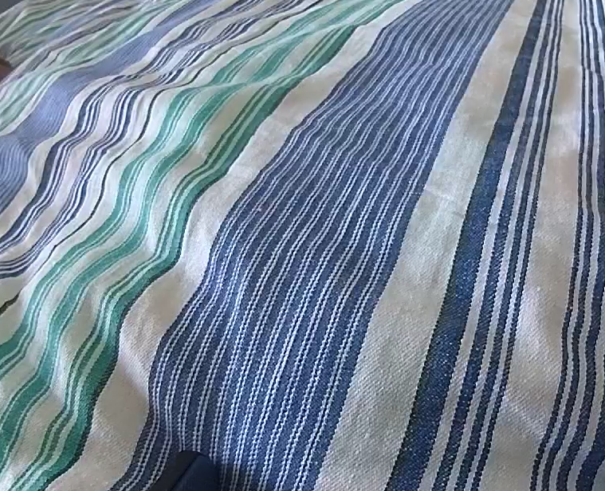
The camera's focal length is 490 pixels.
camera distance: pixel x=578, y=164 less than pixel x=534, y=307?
no

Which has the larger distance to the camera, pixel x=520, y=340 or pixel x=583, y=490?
pixel x=520, y=340

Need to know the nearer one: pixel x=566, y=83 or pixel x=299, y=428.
pixel x=299, y=428

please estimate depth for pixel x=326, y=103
184 mm

